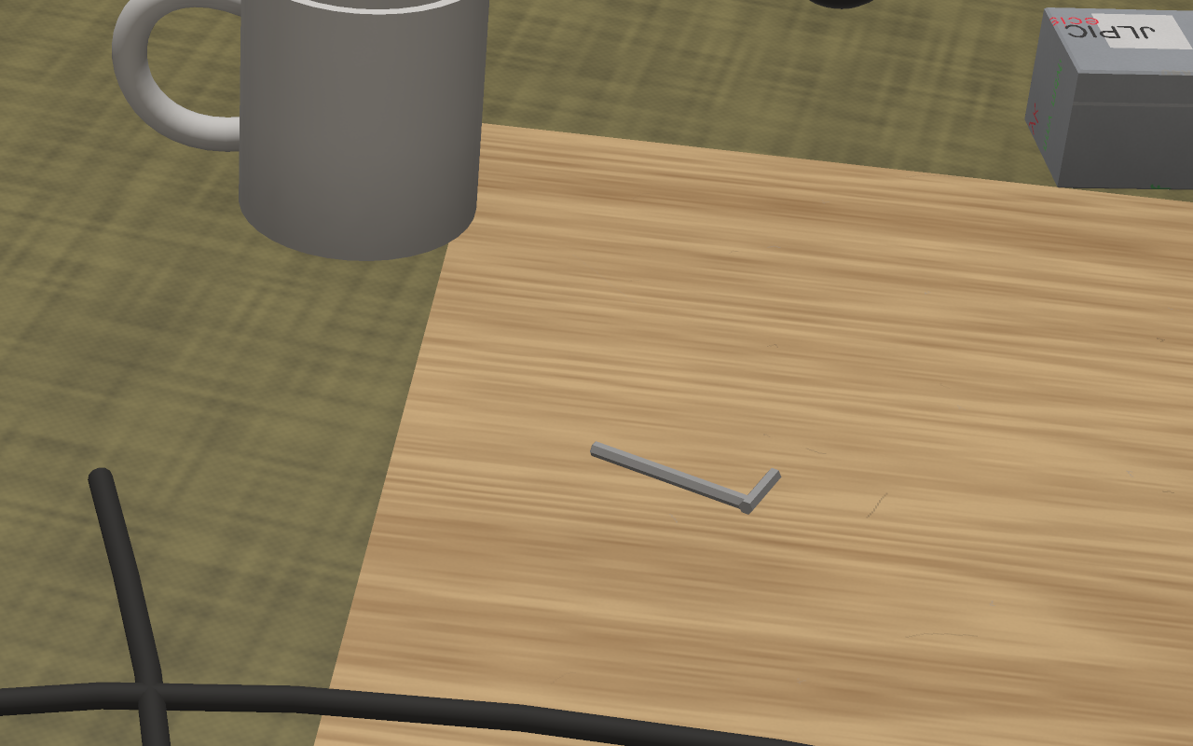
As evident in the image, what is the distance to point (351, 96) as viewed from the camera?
795 mm

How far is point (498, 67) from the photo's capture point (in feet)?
3.065

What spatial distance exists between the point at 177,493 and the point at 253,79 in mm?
142

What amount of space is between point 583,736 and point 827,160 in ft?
0.971

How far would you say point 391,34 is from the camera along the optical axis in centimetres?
78.7

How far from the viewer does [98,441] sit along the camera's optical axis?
0.741m

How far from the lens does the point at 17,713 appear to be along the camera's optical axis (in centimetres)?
64.5

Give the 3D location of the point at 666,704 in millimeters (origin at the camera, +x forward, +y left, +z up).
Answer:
(668, -16, -76)

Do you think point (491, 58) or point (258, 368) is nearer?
point (258, 368)

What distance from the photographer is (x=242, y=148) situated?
2.724 ft

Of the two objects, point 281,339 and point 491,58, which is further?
point 491,58

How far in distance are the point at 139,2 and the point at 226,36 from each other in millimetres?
123

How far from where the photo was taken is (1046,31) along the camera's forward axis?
904 mm

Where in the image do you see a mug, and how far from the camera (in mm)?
(337, 117), 799 mm

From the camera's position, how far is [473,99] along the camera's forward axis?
0.820m

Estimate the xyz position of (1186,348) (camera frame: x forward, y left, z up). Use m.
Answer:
(0.819, -0.166, 0.007)

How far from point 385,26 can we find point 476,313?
0.273ft
